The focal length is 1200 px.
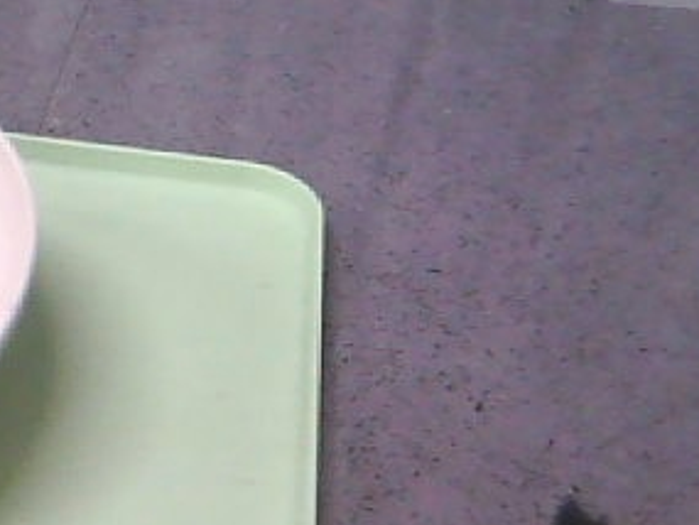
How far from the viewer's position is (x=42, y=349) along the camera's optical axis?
0.416 metres

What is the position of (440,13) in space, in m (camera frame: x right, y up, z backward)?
(0.049, 0.139, -0.697)

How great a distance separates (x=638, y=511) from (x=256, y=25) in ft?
1.161

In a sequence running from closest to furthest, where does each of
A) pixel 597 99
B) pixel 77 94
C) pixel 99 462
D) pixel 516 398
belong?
pixel 99 462
pixel 516 398
pixel 77 94
pixel 597 99

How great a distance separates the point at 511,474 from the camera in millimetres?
409

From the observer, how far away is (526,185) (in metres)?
0.560

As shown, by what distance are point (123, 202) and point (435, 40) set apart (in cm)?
23.8

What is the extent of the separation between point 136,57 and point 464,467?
30.2cm

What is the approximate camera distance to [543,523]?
0.393 metres

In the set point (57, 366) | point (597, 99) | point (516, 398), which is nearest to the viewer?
point (57, 366)

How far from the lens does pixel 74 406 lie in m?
0.397

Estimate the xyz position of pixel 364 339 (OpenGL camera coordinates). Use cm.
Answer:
(0.5, -2.9, -45.3)

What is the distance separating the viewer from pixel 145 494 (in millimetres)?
370

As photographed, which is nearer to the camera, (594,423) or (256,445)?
(256,445)

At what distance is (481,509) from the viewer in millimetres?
394

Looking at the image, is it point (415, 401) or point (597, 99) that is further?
point (597, 99)

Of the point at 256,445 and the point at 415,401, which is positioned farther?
the point at 415,401

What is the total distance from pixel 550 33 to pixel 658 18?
72 millimetres

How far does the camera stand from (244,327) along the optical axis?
1.455ft

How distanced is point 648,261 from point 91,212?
0.753 ft

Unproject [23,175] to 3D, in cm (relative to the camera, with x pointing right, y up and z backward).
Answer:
(-11.3, 3.1, -41.0)

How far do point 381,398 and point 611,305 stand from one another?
0.380 feet

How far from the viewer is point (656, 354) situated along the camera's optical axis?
18.59 inches
